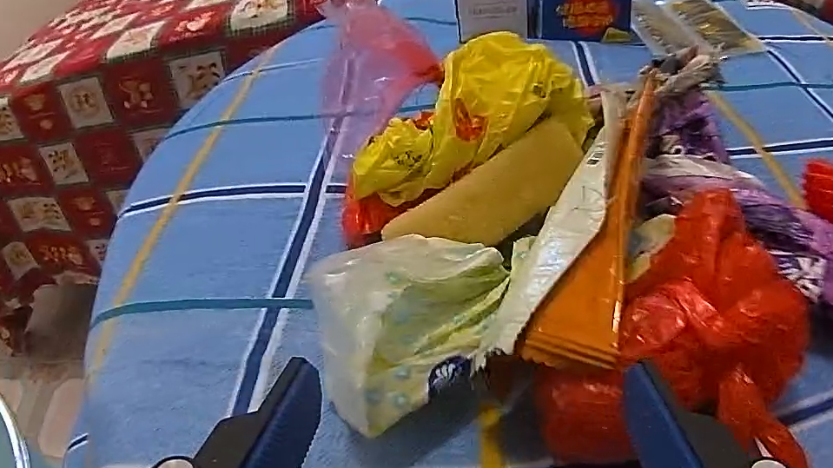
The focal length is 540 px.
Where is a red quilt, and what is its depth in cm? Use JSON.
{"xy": [28, 168], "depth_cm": 65.2}
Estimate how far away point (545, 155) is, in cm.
20.7
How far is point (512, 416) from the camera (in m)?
0.155
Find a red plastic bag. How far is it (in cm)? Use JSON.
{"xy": [713, 313], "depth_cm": 13.2}
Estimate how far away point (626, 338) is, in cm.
13.2
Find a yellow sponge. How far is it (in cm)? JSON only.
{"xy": [505, 191], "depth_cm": 20.3}
